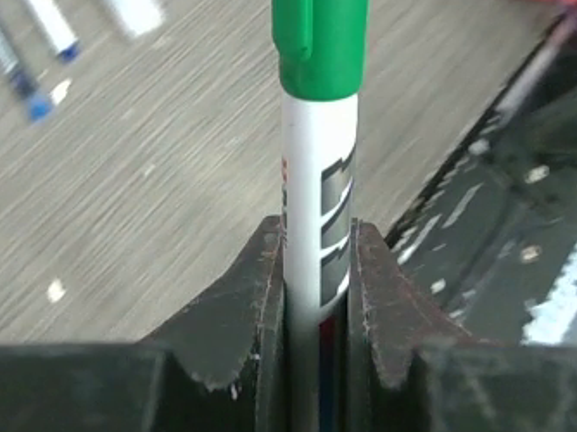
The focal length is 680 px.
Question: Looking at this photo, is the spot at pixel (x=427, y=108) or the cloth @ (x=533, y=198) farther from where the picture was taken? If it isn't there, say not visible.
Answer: not visible

